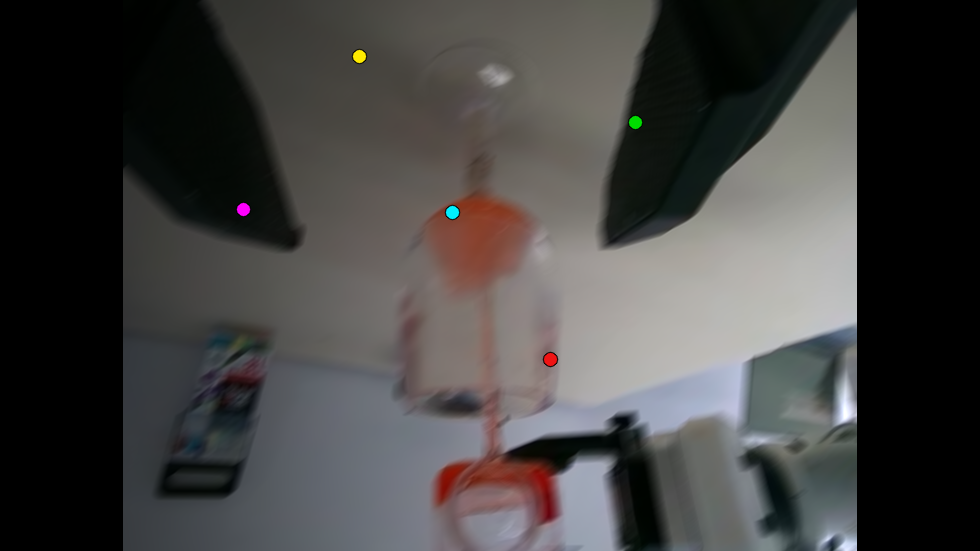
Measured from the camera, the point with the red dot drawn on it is 17.2 centimetres away.
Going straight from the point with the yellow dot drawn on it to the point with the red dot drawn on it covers 17.7 centimetres.
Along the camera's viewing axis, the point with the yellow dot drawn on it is 22.7 centimetres out.
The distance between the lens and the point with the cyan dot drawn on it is 18.4 centimetres.
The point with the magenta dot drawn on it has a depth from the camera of 8.2 centimetres.
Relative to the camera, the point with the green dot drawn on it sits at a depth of 8.0 centimetres.
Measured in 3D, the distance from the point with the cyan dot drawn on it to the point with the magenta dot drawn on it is 10.6 centimetres.
